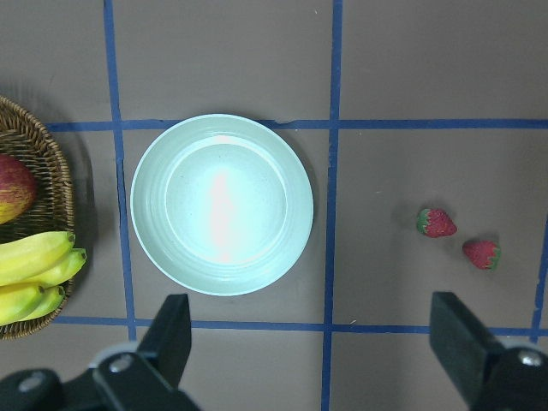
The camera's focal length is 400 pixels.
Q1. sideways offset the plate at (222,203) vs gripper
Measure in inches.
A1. 3.3 inches to the left or so.

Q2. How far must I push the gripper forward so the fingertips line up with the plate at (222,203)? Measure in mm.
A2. The plate at (222,203) is 283 millimetres ahead.

